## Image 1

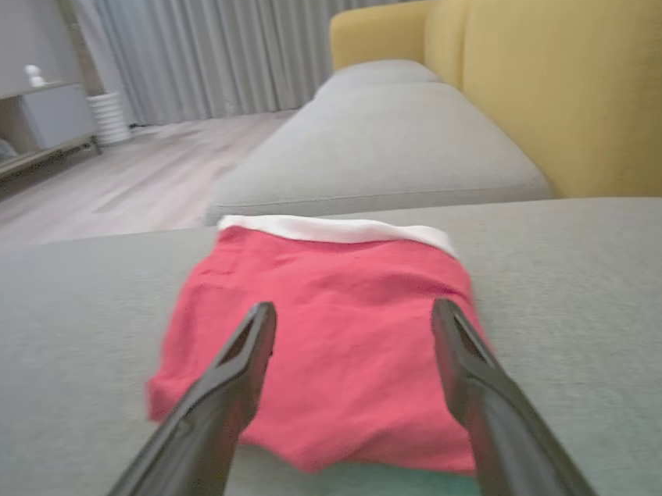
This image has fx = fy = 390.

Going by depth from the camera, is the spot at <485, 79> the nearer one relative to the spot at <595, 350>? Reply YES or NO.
NO
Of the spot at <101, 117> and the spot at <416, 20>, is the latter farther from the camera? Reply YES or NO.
NO
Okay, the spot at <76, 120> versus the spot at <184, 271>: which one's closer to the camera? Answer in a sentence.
I'd say the spot at <184, 271>.
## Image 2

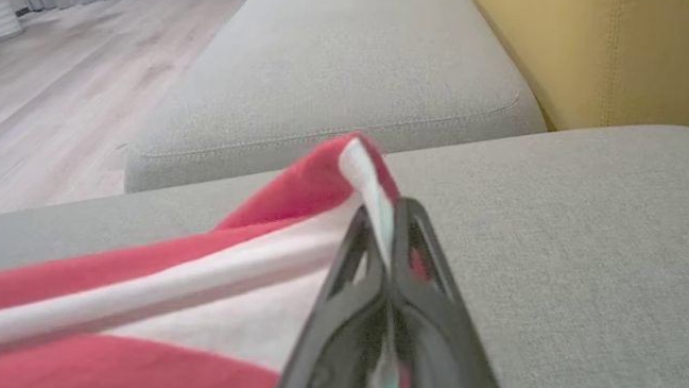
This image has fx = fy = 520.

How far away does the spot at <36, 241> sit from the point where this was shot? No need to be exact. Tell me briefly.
Somewhere near 47 centimeters.
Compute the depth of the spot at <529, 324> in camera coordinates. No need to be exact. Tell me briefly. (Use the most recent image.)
Depth: 29 centimeters.
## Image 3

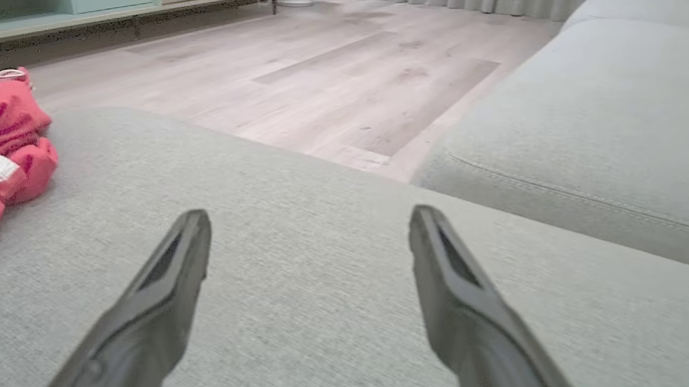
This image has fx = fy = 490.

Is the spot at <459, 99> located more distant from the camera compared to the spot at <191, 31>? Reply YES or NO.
NO
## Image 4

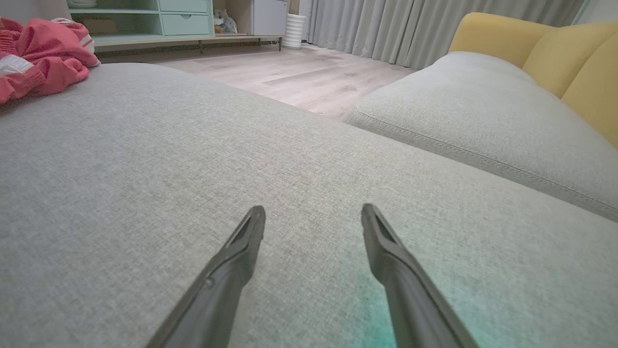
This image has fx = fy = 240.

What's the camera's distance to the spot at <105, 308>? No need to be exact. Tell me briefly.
Around 8 centimeters.
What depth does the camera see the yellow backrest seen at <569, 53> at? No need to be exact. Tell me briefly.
107 centimeters.
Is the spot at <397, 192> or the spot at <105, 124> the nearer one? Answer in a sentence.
That's the spot at <397, 192>.
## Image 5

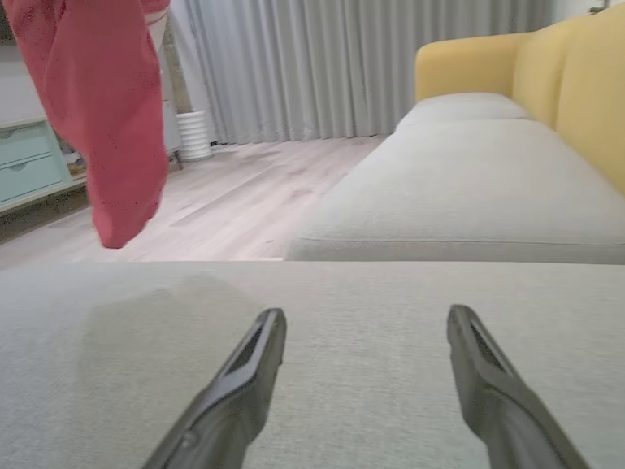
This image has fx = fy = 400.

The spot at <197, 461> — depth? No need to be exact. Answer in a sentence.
That's 6 centimeters.
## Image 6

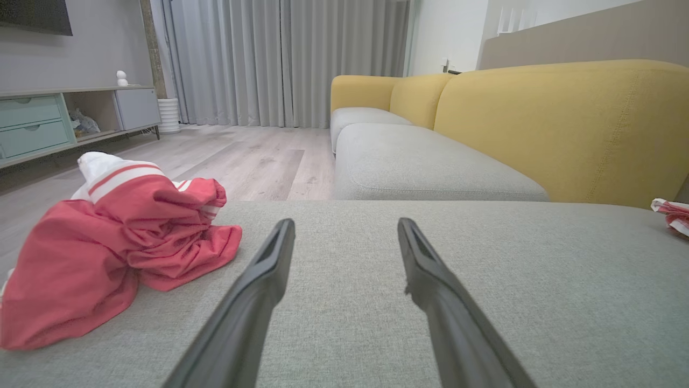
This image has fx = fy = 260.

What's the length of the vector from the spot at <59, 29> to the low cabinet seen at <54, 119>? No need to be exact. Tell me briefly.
approx 80 centimeters
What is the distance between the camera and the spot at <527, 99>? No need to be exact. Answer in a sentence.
The spot at <527, 99> sits about 87 centimeters away.
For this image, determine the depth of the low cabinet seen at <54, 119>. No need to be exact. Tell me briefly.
Maybe 150 centimeters.
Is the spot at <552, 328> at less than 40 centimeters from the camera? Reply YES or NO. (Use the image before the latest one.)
YES
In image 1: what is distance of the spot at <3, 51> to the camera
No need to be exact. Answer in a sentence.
It's roughly 255 centimeters from the lens.
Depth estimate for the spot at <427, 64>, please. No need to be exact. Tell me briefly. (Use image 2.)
71 centimeters from the camera.
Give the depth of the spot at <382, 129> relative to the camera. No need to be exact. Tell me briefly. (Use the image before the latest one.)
367 centimeters, roughly.
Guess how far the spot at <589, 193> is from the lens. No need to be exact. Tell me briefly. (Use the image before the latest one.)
Estimated at 61 centimeters.
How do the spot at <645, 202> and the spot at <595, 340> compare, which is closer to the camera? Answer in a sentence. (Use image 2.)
I'd say the spot at <595, 340>.
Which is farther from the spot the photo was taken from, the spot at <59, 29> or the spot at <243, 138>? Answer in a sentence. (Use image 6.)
The spot at <243, 138> sits farther back.
